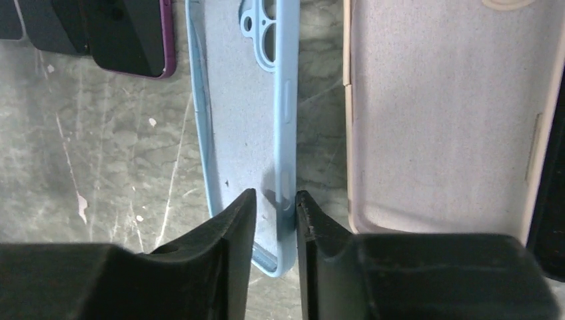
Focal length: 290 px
To be level with the blue case near (244, 79), the gripper must still advance 49 millimetres.
Measured sideways from the fingers, the position of the blue case near (244, 79) is 18 millimetres to the left.
